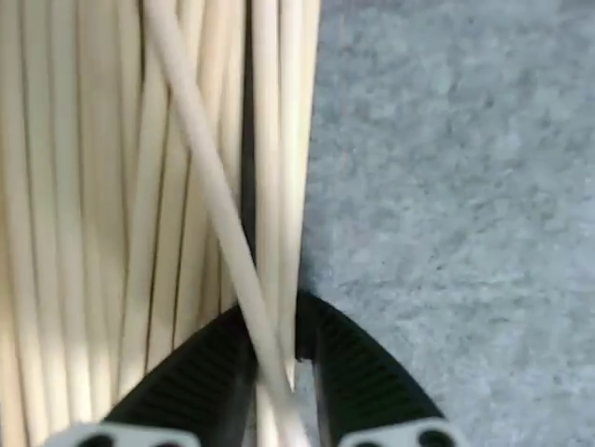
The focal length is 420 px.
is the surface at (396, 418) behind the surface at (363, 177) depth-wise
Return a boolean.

False

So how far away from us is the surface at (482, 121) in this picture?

Approx. 11.1 cm.

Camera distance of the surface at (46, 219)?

Approx. 10.4 cm.

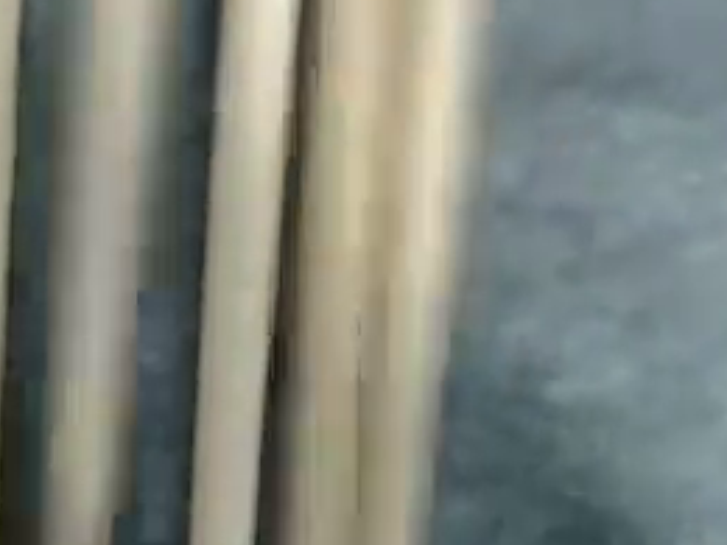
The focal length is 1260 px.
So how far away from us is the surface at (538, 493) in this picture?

Approx. 11.2 cm.

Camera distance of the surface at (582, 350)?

Approx. 11.0 cm.

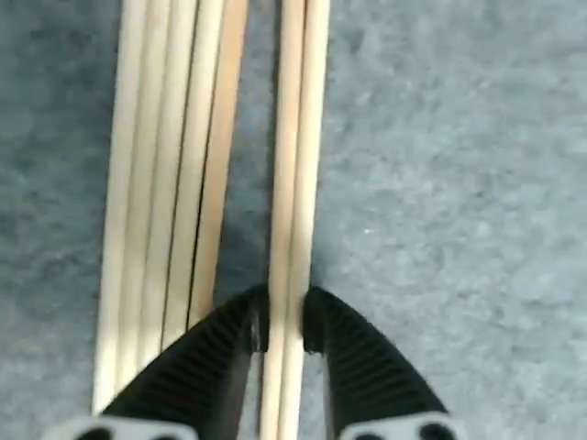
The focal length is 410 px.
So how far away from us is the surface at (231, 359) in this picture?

Approx. 9.1 cm.

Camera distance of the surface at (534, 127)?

Approx. 11.4 cm.

